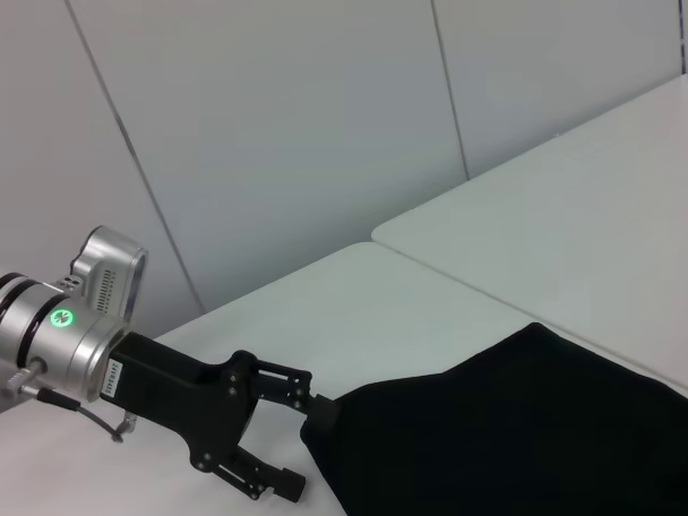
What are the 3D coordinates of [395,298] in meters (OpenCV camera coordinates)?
(0.051, 0.040, 0.676)

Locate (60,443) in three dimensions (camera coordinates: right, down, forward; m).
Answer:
(-0.252, 0.165, 0.616)

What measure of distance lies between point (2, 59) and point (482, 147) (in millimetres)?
572

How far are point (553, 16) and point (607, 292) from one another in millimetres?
458

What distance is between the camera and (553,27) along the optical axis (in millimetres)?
893

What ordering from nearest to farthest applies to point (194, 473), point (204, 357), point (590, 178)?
point (194, 473) → point (204, 357) → point (590, 178)

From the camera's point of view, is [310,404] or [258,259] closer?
[310,404]

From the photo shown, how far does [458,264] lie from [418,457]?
278 mm

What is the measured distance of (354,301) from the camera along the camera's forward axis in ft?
2.28

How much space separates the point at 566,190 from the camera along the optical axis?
0.78 metres

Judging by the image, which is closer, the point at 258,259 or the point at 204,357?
the point at 204,357

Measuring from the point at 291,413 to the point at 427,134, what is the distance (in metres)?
0.46

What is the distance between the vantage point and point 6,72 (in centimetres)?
68.3

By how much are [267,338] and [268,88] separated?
293 mm

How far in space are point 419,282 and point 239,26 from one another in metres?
0.34

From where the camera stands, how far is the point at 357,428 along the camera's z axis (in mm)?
508

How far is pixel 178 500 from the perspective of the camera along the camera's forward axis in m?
0.50

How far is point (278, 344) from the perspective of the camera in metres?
0.66

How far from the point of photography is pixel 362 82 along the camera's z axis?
0.82 meters

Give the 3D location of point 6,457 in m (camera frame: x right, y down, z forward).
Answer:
(-0.301, 0.178, 0.617)

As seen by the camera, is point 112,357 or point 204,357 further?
point 204,357

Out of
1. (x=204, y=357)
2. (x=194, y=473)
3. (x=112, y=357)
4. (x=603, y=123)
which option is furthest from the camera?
(x=603, y=123)

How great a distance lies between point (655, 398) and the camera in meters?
0.46
